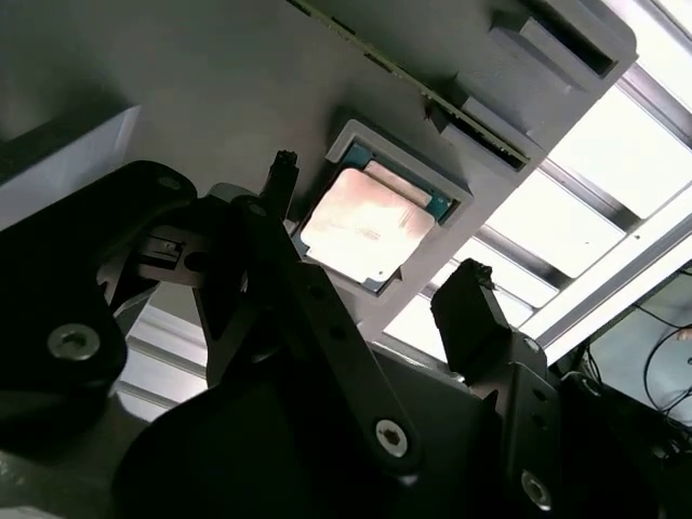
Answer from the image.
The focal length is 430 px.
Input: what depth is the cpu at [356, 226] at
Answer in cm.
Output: 16.9 centimeters
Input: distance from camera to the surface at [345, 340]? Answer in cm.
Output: 7.8 centimeters
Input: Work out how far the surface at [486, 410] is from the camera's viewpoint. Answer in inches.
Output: 3.4 inches
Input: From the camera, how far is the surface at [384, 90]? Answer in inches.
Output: 6.0 inches
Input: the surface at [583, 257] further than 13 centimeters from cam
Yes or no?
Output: yes
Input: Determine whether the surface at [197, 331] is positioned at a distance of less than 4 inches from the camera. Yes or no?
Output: no
